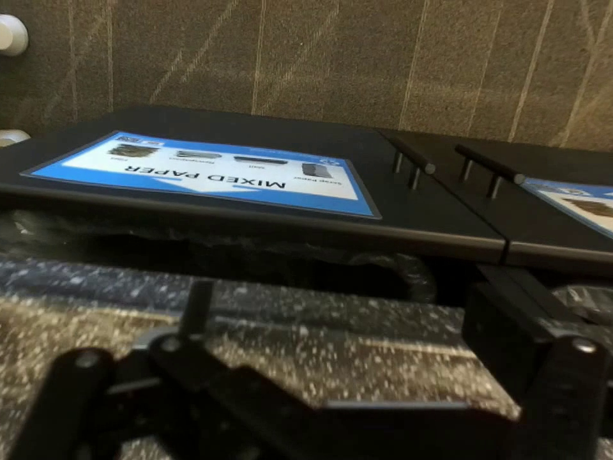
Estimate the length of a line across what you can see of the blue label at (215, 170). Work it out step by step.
Actual size: about 28.5 cm
Edge pixels: (70, 154), (363, 188)
Apparent size = sqrt((363 - 70)^2 + (188 - 154)^2) = 295 px
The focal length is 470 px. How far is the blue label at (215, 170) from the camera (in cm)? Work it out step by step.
Distance from the camera = focal length * actual size / apparent size = 470 * 28.5 / 295 = 45.4 cm
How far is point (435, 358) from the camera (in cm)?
18.0
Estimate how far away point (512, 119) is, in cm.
95.9
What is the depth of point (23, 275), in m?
0.199
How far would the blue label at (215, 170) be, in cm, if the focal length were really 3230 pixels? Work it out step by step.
Distance from the camera = focal length * actual size / apparent size = 3230 * 28.5 / 295 = 312.1 cm
